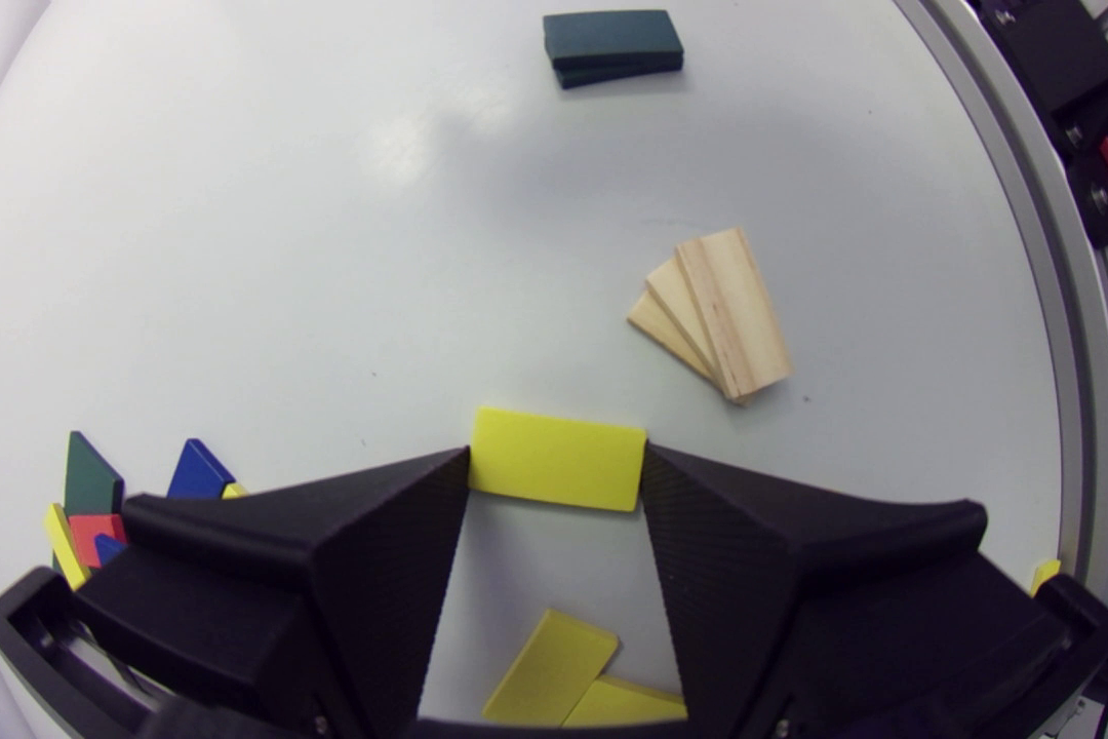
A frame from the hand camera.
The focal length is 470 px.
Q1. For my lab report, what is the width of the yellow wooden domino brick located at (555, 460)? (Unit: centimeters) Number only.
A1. 2.1

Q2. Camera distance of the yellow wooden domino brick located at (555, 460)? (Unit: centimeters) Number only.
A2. 11.1

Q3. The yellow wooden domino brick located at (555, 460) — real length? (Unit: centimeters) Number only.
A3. 4.2

